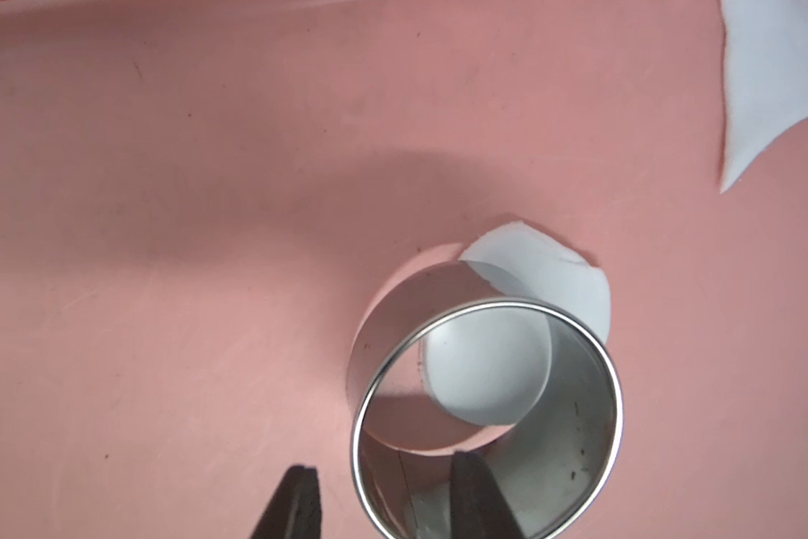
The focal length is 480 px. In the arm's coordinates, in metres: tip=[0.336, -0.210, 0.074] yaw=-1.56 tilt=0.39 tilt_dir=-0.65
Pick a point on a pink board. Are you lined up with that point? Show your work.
Pink board: at (87, 203)
Going straight down, the gripper lands at: (305, 350)
Gap right in the image ≈ -0.057 m
Gap up in the image ≈ 0.046 m
Image right, in the arm's axes = (cos(yaw), sin(yaw)) = (cos(-1.56), sin(-1.56)) = (0.011, -1.000)
Image up, in the arm's axes = (-sin(yaw), cos(yaw)) = (1.000, 0.011)
Move = gap right × image right + gap up × image up = -0.057 × (0.011, -1.000) + 0.046 × (1.000, 0.011) = (0.045, 0.058) m
Target = tip + move = (0.336, -0.210) + (0.045, 0.058) = (0.381, -0.152) m
Length of the move = √(0.045² + 0.058²) = 0.073 m
Lined up (within 0.02 m)? 0.073 ≥ 0.02, so no
